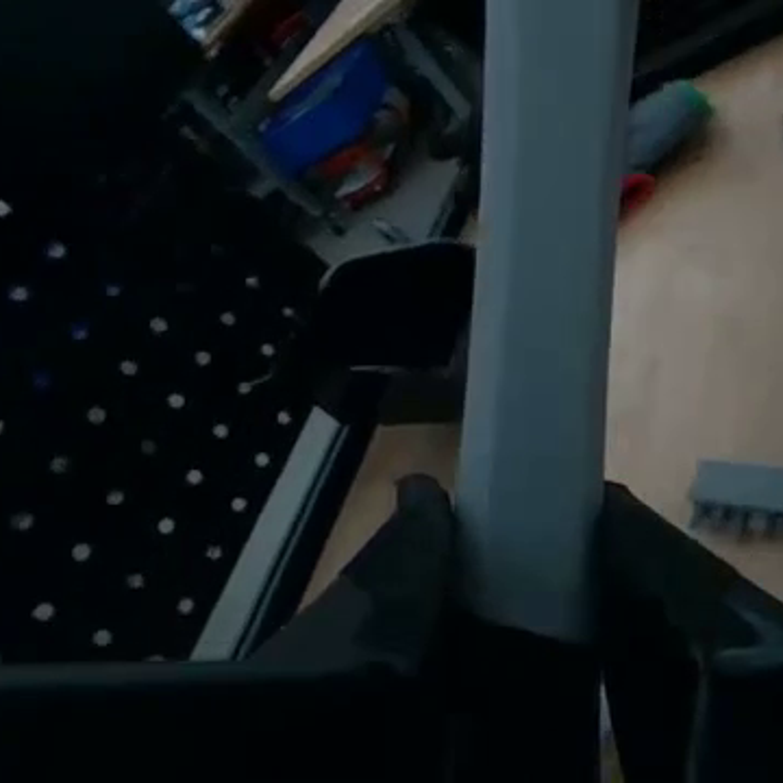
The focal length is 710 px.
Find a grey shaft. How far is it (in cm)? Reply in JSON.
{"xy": [557, 53], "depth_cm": 9.3}
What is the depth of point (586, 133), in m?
0.093
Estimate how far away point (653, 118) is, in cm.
43.3
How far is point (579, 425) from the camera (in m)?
0.090
